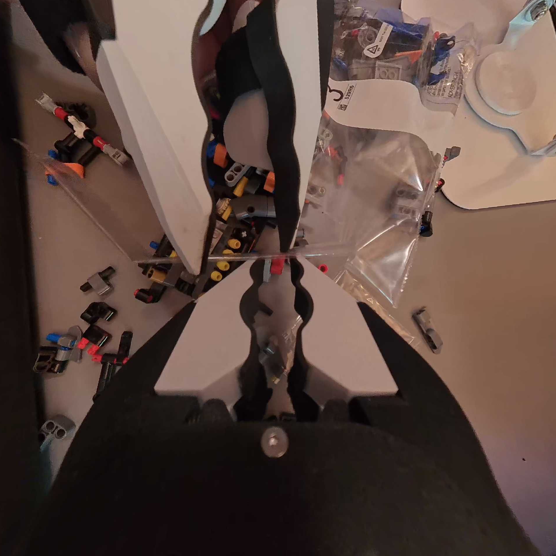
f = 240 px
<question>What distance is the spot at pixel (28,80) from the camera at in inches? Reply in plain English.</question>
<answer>About 7.0 inches.</answer>
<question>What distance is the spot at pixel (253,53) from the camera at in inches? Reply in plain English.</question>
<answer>About 3.7 inches.</answer>
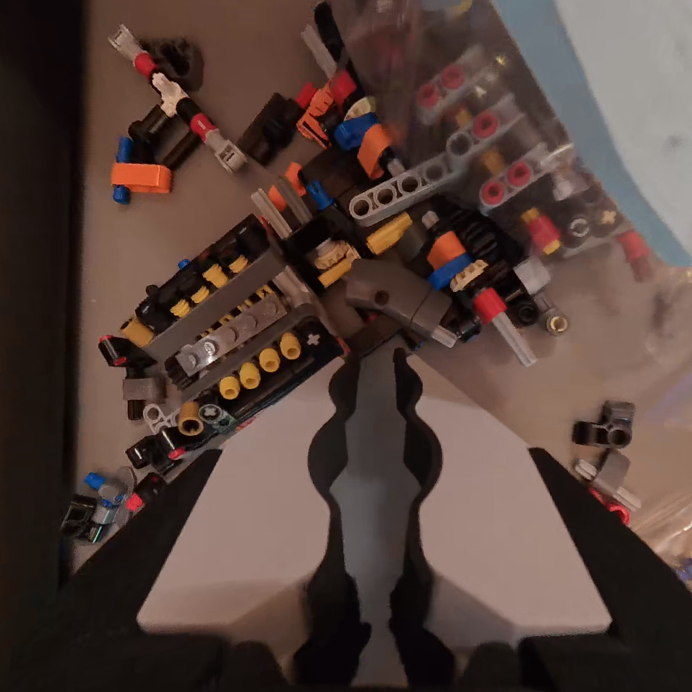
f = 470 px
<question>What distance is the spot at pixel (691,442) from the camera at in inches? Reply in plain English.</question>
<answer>About 5.6 inches.</answer>
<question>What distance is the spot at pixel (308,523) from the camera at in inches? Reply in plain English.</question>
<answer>About 3.0 inches.</answer>
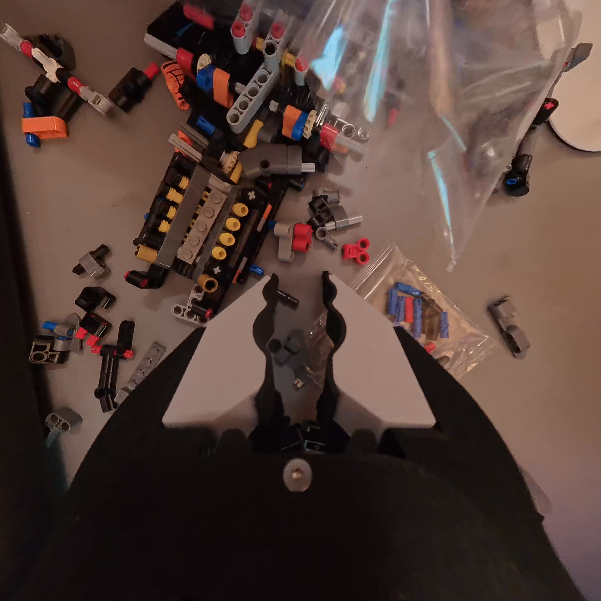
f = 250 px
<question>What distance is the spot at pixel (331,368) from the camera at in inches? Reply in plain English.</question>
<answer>About 3.0 inches.</answer>
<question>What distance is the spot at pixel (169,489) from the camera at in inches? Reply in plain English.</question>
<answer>About 1.9 inches.</answer>
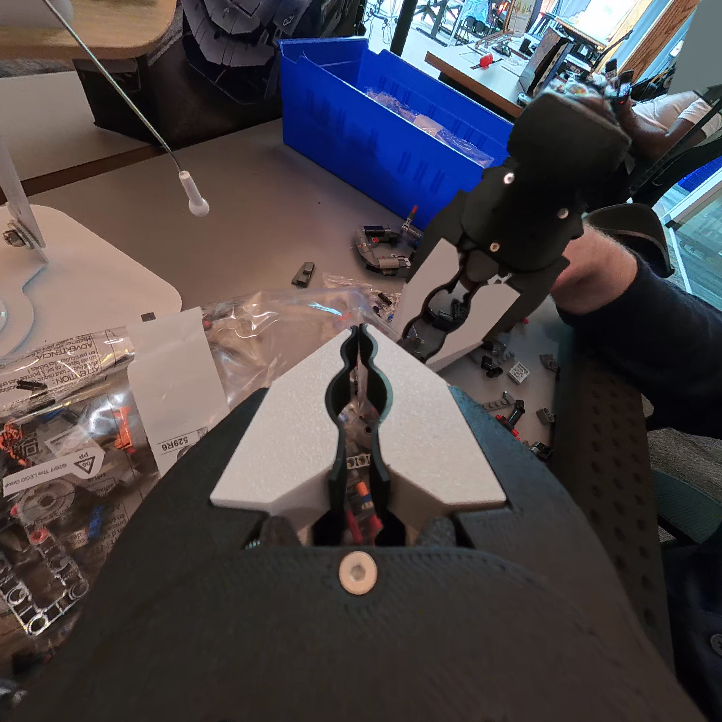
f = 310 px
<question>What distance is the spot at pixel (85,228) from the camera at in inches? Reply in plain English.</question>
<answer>About 10.1 inches.</answer>
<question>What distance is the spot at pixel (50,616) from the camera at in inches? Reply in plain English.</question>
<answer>About 5.3 inches.</answer>
